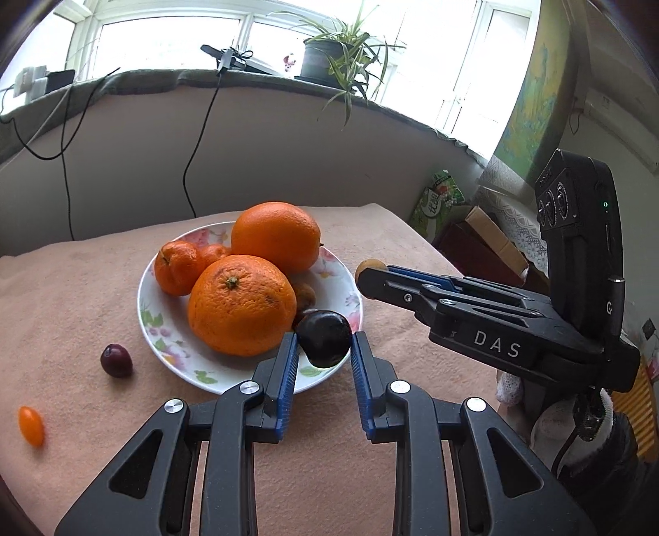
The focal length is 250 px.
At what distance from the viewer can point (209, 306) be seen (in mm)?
137

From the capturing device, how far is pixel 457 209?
72.2cm

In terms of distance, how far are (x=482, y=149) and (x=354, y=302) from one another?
6.532ft

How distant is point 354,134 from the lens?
0.492 meters

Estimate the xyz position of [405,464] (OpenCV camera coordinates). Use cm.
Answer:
(2.1, 4.9, 4.9)

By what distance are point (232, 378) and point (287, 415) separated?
75 millimetres

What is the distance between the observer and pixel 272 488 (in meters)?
0.106

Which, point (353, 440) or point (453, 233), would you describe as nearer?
point (353, 440)

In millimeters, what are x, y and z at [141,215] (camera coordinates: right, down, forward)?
(-316, -101, 345)

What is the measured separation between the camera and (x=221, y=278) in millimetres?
146

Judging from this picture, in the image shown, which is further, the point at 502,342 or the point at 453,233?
the point at 453,233

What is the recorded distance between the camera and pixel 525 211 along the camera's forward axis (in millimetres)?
934

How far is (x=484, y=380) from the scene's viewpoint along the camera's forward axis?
206 millimetres

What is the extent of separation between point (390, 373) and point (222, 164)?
1.390ft

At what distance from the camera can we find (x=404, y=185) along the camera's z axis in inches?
27.59

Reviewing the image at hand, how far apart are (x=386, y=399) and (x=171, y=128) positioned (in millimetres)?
429
